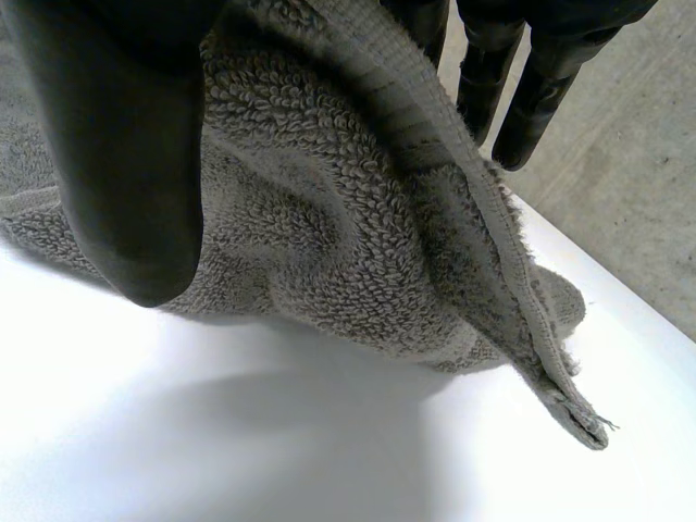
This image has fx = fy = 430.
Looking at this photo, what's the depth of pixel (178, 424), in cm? I'd say 18.8 centimeters.
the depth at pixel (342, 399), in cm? Its depth is about 23.1 centimeters.
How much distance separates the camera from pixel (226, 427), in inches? It's roughly 7.7 inches from the lens.
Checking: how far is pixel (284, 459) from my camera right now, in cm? Its depth is about 19.7 centimeters.
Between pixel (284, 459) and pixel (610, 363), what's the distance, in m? Looks like 0.334 meters.
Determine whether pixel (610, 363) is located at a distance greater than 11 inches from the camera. yep
